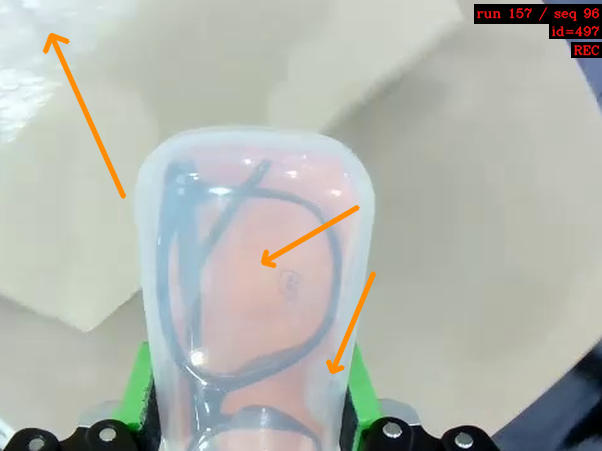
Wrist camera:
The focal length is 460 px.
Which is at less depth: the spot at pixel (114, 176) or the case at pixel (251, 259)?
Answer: The case at pixel (251, 259) is the nearer one.
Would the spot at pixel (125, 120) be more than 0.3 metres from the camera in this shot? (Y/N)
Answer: N
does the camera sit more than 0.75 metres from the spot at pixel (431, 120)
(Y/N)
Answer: N
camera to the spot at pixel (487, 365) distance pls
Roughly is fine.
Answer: 0.39 metres from the camera.
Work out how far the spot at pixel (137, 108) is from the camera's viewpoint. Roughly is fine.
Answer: The camera is 0.22 metres from the spot at pixel (137, 108).
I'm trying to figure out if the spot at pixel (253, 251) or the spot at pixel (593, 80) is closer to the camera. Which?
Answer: It's the spot at pixel (253, 251).
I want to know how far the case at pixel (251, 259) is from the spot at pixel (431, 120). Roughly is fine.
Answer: Roughly 0.25 metres in a straight line.
